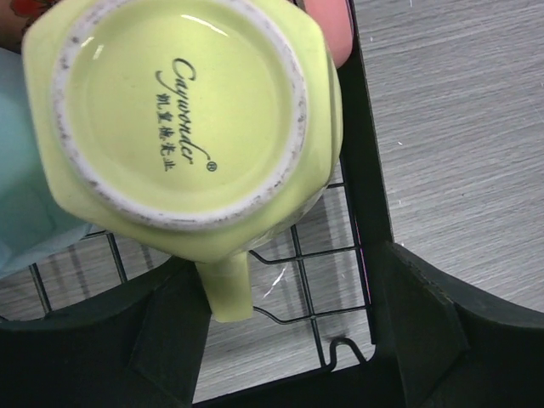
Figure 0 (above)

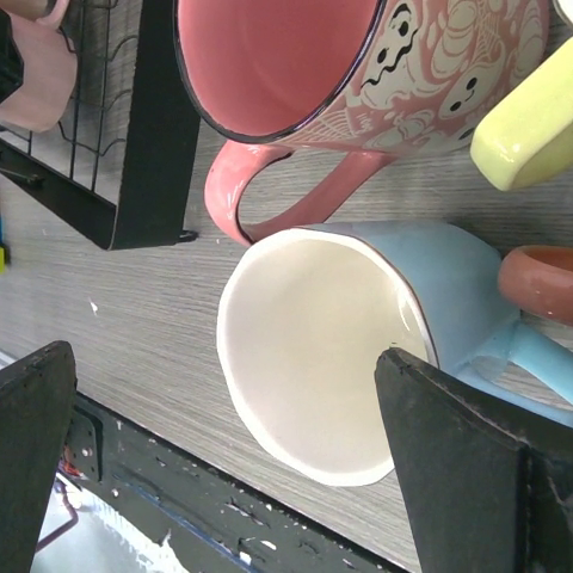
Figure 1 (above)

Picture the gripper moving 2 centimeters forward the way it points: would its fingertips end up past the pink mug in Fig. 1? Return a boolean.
False
